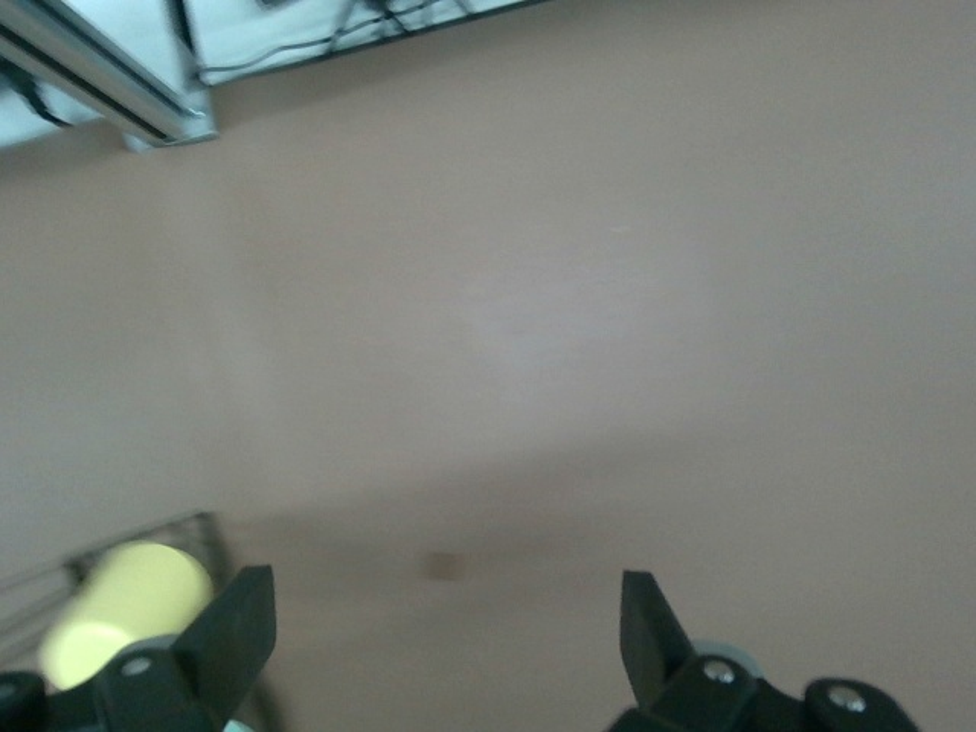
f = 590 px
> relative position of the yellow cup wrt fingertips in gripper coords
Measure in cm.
In the tool frame, the yellow cup is offset from the fingertips by 22.4 cm left, 11.8 cm down and 22.9 cm forward.
